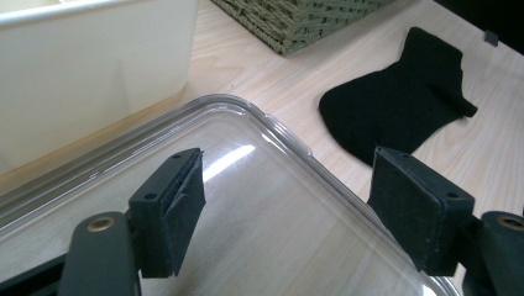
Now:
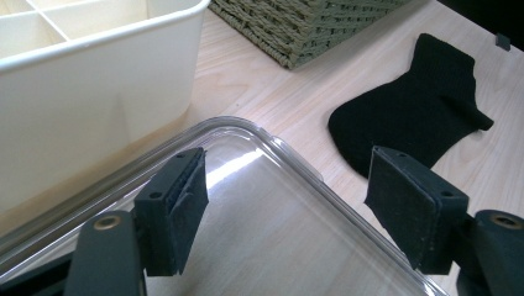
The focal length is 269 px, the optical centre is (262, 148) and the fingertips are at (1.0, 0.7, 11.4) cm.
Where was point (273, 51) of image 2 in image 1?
[268, 37]
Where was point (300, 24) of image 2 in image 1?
[293, 9]
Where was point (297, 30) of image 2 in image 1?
[290, 15]
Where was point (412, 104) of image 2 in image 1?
[400, 90]
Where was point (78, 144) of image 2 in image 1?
[80, 109]
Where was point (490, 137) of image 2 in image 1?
[474, 124]
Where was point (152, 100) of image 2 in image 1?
[151, 72]
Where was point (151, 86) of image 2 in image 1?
[150, 58]
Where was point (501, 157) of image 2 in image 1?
[484, 142]
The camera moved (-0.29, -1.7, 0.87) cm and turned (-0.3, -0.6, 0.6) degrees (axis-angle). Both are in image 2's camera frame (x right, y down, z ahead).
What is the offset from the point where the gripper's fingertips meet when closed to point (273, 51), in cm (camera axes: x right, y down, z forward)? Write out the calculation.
In image 1: (268, 37)
Lens distortion: small
With the camera's turn undone = (268, 37) rotated by (0.3, 0.6, -0.6) degrees = (270, 35)
Shift in y = 35 - 51 = -16 px
Pixels from centre = 35 - 148 = -113 px
Depth = (focal length × move down - pixels from centre × move ahead) / shift = (269 × (-1.7) - (-113) × 0.87) / (-16) = (-457.3 - (-98.31)) / (-16) = -358.99 / (-16) = 22.4 cm
Right of the camera = (x - centre x) × depth / focal length = (273 - 262) × 22.4 / 269 = 0.9 cm
Down from the camera = (y - centre y) × depth / focal length = (51 - 148) × 22.4 / 269 = -8.1 cm
Offset = (right, down, depth) - fingertips = (0.9, -8.1, 22.4) - (1.0, 0.7, 11.4) = (-0.1, -8.8, 11.0) cm
Between the fingers? no
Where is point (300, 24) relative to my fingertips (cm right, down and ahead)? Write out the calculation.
In image 1: (293, 9)
Lens distortion: small
With the camera's turn undone = (293, 9) rotated by (0.3, 0.6, -0.6) degrees = (294, 7)
Shift in y = 7 - 24 = -17 px
Pixels from centre = 7 - 148 = -141 px
Depth = (focal length × move down - pixels from centre × move ahead) / shift = (269 × (-1.7) - (-141) × 0.87) / (-17) = (-457.3 - (-122.67)) / (-17) = -334.63 / (-17) = 19.7 cm
Right of the camera = (x - centre x) × depth / focal length = (300 - 262) × 19.7 / 269 = 2.8 cm
Down from the camera = (y - centre y) × depth / focal length = (24 - 148) × 19.7 / 269 = -9.1 cm
Offset = (right, down, depth) - fingertips = (2.8, -9.1, 19.7) - (1.0, 0.7, 11.4) = (1.8, -9.8, 8.3) cm
Between the fingers? no
